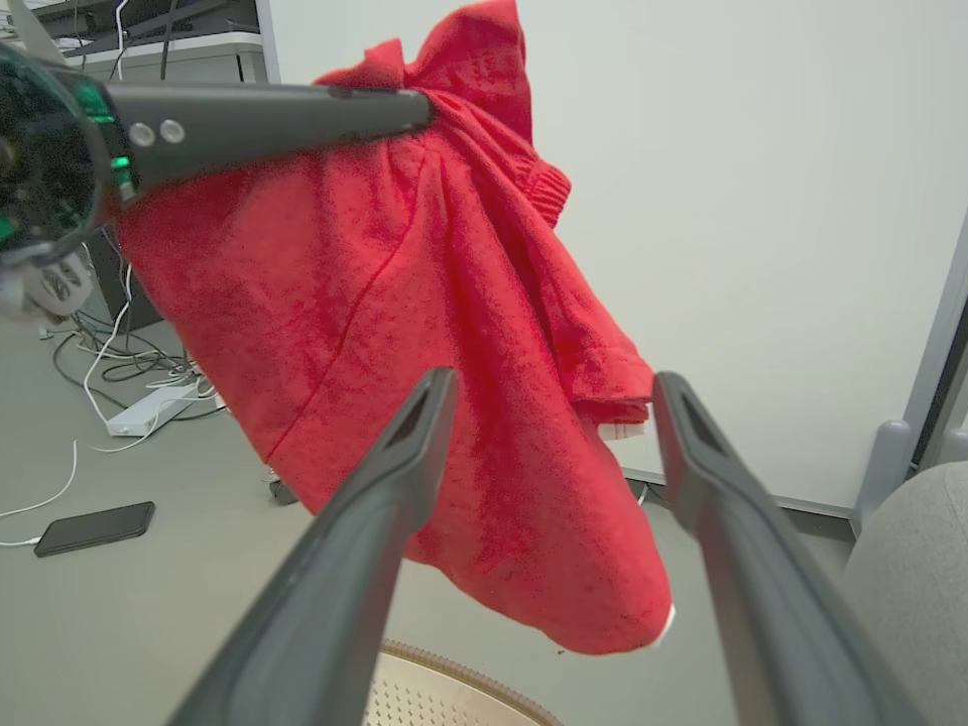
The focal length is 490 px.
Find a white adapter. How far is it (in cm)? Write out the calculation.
Position in the image: (152, 411)
Edge pixels: (114, 436), (194, 385)
Size in the image = sqrt((194 - 114)^2 + (436 - 385)^2) = 95 px
True size ≈ 21.3 cm
Depth = focal length * true size / size in the image = 490 * 21.3 / 95 = 109.9 cm
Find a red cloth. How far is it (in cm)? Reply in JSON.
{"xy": [354, 265], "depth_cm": 14.0}
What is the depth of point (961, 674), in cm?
28.1
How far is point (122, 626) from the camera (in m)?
0.637
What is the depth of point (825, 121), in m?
0.564
